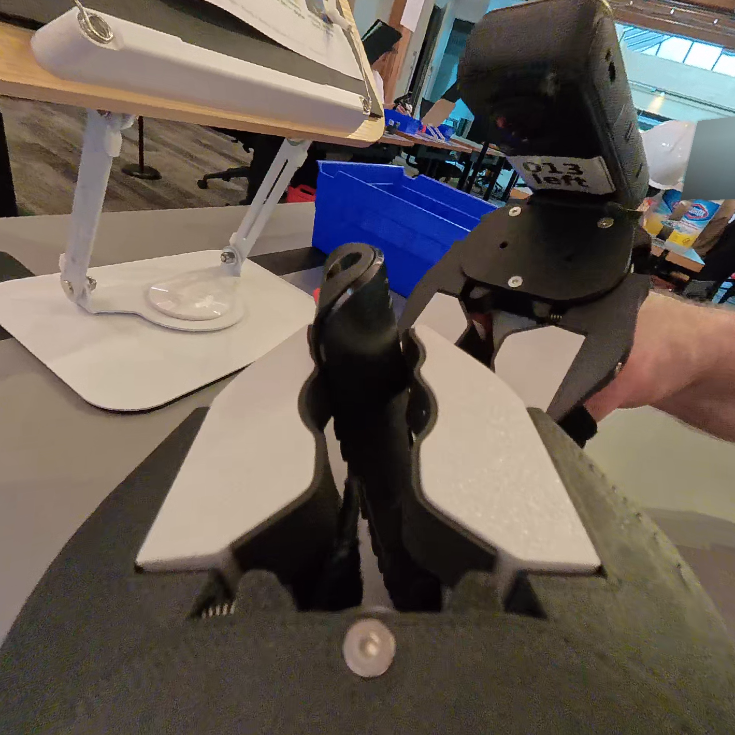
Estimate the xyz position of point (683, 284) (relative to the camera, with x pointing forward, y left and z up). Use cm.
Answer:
(183.8, -141.5, 37.4)

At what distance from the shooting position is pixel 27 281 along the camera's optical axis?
309 mm

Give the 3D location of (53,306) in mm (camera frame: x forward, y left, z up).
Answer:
(293, 219, 43)

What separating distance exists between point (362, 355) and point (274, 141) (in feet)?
8.530

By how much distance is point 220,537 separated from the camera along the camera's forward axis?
0.066 m

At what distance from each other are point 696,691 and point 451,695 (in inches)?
1.17

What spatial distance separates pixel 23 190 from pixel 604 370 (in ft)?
9.487

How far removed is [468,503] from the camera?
0.070 m

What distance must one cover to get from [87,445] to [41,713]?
7.99 inches

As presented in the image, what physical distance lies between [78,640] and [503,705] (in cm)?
5.2

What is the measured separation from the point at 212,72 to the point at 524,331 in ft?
0.627

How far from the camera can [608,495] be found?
0.072m

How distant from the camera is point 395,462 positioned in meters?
0.119

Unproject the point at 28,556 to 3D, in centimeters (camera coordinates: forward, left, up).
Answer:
(17.2, 13.7, -7.6)

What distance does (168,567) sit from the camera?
6.2cm

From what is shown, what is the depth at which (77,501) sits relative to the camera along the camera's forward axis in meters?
0.195

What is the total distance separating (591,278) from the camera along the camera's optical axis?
0.533ft

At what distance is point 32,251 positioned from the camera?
0.350 metres
